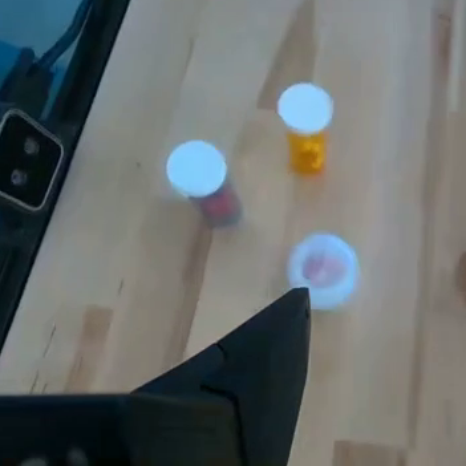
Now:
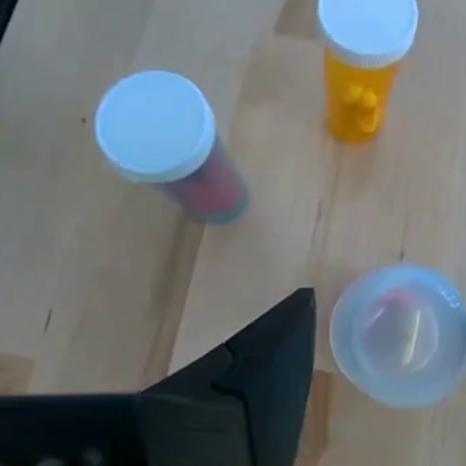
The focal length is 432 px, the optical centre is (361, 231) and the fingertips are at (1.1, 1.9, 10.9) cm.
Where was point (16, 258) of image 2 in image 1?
[99, 248]
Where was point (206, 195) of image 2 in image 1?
[220, 206]
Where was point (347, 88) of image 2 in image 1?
[301, 143]
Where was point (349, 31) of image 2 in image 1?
[294, 116]
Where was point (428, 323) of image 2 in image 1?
[346, 279]
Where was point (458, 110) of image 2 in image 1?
[374, 152]
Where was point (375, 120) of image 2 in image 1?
[318, 161]
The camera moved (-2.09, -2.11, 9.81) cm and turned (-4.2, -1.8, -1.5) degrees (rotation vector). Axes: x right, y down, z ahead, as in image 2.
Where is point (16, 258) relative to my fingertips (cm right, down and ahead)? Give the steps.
Match in image 1: (99, 248)
Lens distortion: small
Corrected for the turn = (99, 248) rotated by (4.2, 1.8, 1.5) degrees = (117, 210)
Disparity in x = 117 − 16 = 101 px
Pixels from centre = 117 − 361 = -244 px
Depth = (focal length × move right − pixels from centre × move ahead) ÷ disparity = (432 × (-2.09) − (-244) × 9.81) ÷ 101 = (-902.88 − (-2393.64)) ÷ 101 = 1490.76 ÷ 101 = 14.8 cm
Right of the camera ≈ -12.0 cm
Down from the camera ≈ 0.9 cm
Offset = (right, down, depth) − fingertips = (-12.0, 0.9, 14.8) − (1.1, 1.9, 10.9) = (-13.1, -1.0, 3.9) cm
Between the fingers? no
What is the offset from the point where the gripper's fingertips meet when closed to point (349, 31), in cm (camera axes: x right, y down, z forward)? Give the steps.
Match in image 1: (294, 116)
Lens distortion: small
Corrected for the turn = (294, 116) rotated by (4.2, 1.8, 1.5) degrees = (310, 80)
Disparity in y = 80 − 31 = 49 px
Pixels from centre = 80 − 231 = -151 px
Depth = (focal length × move down − pixels from centre × move ahead) ÷ disparity = (432 × (-2.11) − (-151) × 9.81) ÷ 49 = (-911.52 − (-1481.31)) ÷ 49 = 569.79 ÷ 49 = 11.6 cm
Right of the camera = (x − centre x) × depth ÷ focal length = (349 − 361) × 11.6 ÷ 432 = -0.3 cm
Down from the camera = (y − centre y) × depth ÷ focal length = (31 − 231) × 11.6 ÷ 432 = -5.4 cm
Offset = (right, down, depth) − fingertips = (-0.3, -5.4, 11.6) − (1.1, 1.9, 10.9) = (-1.4, -7.3, 0.7) cm
Between the fingers? no
